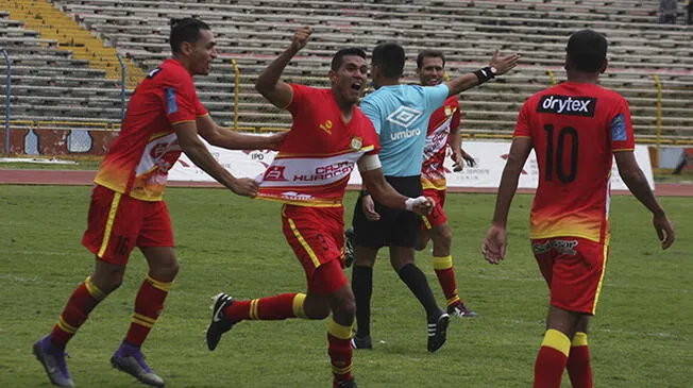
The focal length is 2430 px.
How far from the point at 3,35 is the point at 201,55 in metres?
51.3

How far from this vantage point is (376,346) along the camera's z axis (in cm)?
1768

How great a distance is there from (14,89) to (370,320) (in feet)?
138

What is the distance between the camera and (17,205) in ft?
121

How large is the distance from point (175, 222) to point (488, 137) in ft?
99.7

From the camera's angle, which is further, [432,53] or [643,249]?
[643,249]

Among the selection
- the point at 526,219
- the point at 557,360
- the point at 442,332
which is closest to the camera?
the point at 557,360

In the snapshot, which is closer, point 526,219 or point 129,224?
point 129,224

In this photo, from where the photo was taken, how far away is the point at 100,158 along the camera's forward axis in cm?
5720

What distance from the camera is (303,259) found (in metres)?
14.4

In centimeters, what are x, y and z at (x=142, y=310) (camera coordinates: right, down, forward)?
(-123, 71, 1471)

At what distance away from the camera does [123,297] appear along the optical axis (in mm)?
21293

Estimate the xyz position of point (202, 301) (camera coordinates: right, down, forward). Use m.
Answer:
(-1.26, 0.94, 21.15)

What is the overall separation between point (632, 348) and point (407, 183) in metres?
2.08

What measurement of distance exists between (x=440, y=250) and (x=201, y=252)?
7.40m

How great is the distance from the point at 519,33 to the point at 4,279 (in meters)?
56.7

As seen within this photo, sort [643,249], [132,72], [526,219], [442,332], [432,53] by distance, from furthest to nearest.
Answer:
[132,72]
[526,219]
[643,249]
[432,53]
[442,332]

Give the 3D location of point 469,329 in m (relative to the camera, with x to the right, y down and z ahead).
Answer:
(0.99, 1.09, 19.51)

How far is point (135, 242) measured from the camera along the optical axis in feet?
47.5

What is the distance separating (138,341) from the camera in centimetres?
1467

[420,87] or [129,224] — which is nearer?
[129,224]

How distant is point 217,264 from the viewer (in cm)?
2621

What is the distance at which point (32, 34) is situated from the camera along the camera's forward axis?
65730 mm
